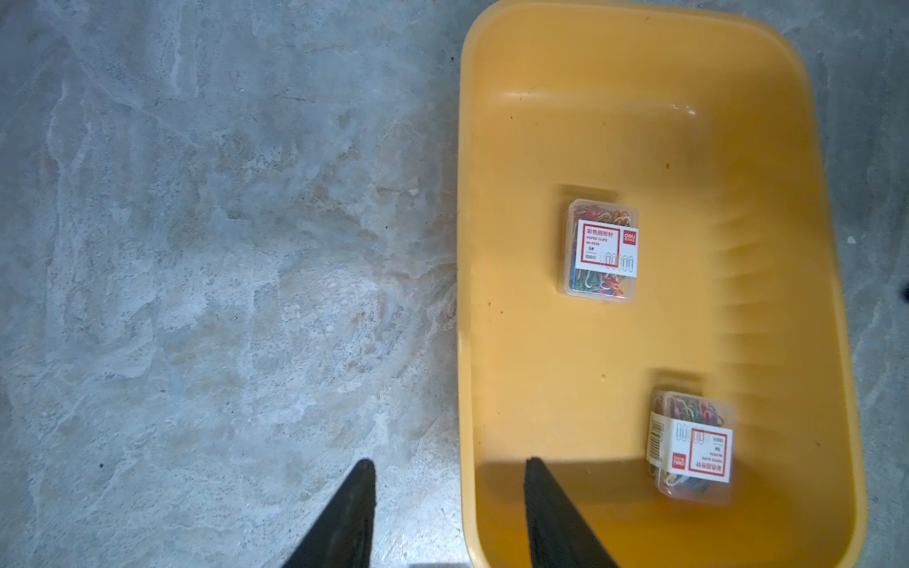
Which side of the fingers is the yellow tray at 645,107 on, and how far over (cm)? 17.5 cm to the right
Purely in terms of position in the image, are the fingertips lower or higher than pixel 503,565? higher
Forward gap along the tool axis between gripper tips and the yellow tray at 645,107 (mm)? 257 mm
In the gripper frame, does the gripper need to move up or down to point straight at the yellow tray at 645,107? up
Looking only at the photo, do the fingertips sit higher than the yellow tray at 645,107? no
